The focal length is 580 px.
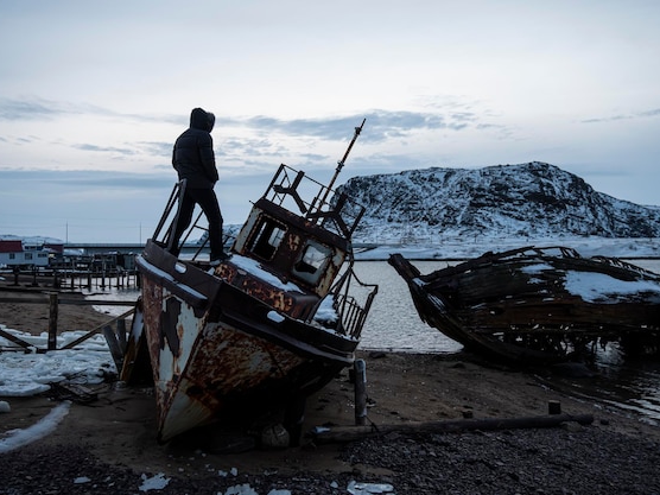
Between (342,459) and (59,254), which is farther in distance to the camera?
(59,254)

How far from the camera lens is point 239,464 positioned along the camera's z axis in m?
7.16

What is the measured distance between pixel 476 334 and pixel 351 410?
336 inches

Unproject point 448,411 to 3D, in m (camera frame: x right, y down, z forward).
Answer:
(2.24, 3.11, 10.91)

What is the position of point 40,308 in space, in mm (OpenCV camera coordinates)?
(-11259, 2360, 22571)

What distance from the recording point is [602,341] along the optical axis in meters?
18.6

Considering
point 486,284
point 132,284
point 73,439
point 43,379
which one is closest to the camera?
point 73,439

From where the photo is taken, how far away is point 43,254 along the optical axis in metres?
60.6

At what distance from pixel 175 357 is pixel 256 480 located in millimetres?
1873

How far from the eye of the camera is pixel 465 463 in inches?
303

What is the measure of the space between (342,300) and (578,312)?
333 inches

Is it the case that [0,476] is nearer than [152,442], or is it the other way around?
[0,476]

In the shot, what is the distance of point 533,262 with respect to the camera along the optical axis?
17.9 meters

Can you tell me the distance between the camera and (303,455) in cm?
765

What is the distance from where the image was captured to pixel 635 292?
1882 centimetres

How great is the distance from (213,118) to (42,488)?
216 inches

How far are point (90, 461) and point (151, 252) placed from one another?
142 inches

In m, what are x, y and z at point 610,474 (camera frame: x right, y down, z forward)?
(3.91, 3.16, 7.99)

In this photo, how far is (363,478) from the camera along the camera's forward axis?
6.97 meters

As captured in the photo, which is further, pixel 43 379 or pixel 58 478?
pixel 43 379

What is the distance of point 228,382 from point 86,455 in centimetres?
186

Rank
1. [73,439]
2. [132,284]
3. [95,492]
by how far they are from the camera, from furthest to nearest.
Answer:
[132,284] → [73,439] → [95,492]

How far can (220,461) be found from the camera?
721cm
